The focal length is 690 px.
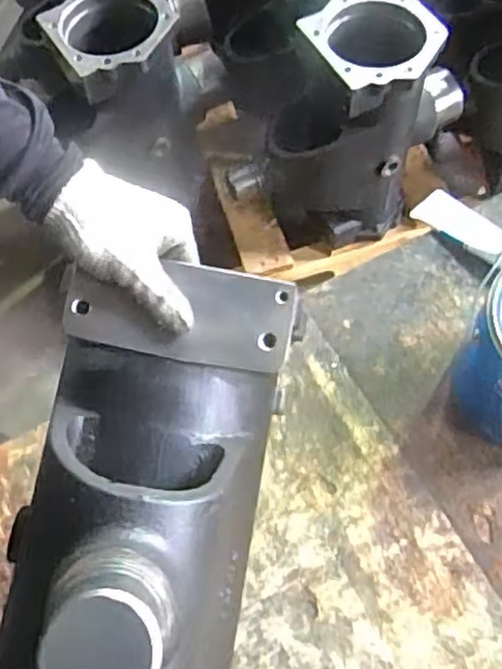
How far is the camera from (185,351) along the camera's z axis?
470mm

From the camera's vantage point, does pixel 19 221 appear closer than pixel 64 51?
No

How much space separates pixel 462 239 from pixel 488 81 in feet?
1.290

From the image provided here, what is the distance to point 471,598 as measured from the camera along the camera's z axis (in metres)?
0.682

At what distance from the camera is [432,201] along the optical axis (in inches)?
33.90

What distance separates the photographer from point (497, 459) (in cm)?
73.0

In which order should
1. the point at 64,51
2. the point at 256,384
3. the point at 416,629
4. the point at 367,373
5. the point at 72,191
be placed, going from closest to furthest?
the point at 72,191, the point at 256,384, the point at 416,629, the point at 367,373, the point at 64,51

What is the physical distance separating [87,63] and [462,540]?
2.531 feet

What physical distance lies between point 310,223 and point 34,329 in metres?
0.587

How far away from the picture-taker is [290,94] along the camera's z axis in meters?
1.070

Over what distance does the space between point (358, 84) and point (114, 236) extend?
59.6cm

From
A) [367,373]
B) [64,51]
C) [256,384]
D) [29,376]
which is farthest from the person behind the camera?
[29,376]

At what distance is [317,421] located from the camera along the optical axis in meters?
0.755

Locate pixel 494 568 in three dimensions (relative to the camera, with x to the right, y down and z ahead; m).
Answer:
(0.234, 0.222, 0.690)

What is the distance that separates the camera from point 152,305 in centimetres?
46.3

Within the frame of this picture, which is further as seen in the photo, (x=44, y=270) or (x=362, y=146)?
(x=44, y=270)

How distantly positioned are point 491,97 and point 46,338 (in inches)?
36.53

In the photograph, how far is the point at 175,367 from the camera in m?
0.477

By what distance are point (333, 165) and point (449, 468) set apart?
55.0 centimetres

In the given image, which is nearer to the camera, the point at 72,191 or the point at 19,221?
the point at 72,191

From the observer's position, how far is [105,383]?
479mm

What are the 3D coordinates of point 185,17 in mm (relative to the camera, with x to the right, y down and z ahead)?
(-127, -614, 1280)

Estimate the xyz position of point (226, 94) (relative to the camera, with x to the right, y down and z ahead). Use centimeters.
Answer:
(-4.3, -42.3, 117.5)
